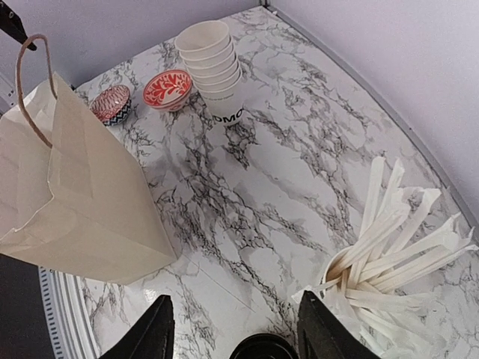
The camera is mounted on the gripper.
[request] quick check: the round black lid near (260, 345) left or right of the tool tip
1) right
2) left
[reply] 1
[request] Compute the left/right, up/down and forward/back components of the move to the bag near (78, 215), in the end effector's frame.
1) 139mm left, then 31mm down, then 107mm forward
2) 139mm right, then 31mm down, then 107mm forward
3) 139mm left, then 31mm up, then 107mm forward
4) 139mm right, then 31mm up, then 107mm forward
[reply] 1
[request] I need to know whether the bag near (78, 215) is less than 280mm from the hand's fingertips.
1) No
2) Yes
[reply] 2
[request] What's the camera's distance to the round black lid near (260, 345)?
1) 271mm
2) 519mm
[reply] 1
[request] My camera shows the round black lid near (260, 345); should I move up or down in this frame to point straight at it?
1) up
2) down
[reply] 2
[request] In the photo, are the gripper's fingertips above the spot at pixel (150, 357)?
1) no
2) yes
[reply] 2
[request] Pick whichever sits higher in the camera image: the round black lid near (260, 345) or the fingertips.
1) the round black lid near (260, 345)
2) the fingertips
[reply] 2
